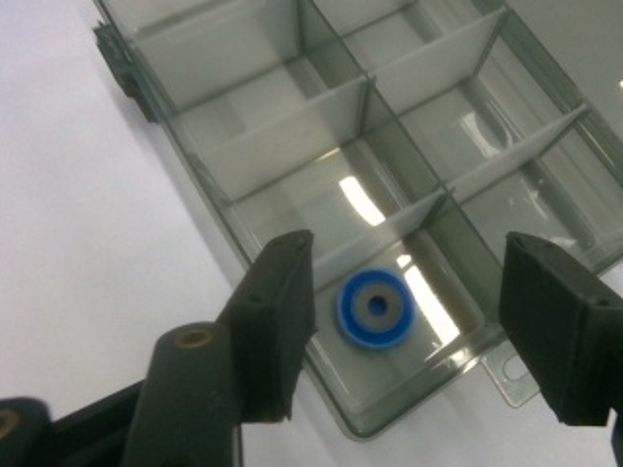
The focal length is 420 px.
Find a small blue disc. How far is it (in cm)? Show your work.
Location: (374, 308)
Edges: (375, 269), (375, 347)
Size in the image = 347 - 269 = 78 px
Real size ~ 2.9 cm
Depth = focal length * real size / size in the image = 420 * 2.9 / 78 = 15.6 cm
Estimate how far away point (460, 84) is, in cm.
19.3
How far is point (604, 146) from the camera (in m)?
0.153
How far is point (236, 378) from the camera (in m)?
0.061
